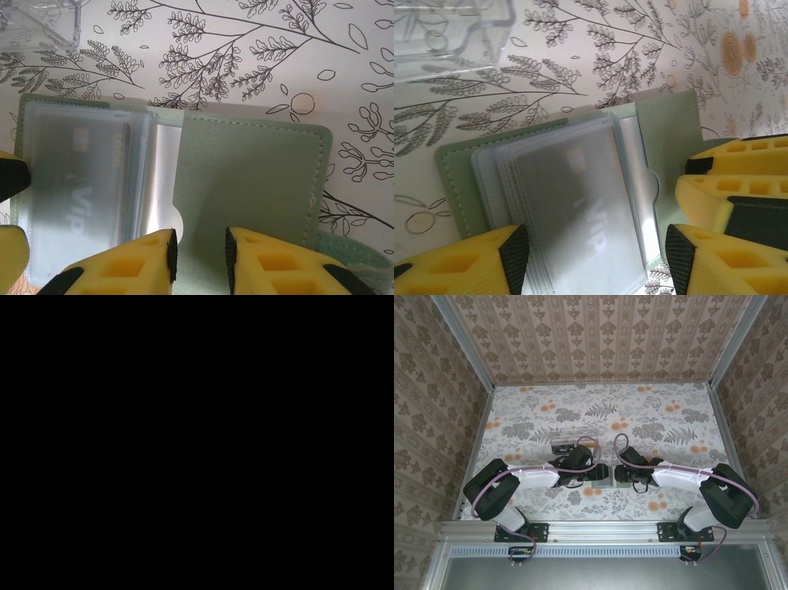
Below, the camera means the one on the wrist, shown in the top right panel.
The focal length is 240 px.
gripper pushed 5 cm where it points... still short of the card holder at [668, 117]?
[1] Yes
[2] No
1
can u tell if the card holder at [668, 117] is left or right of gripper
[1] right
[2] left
1
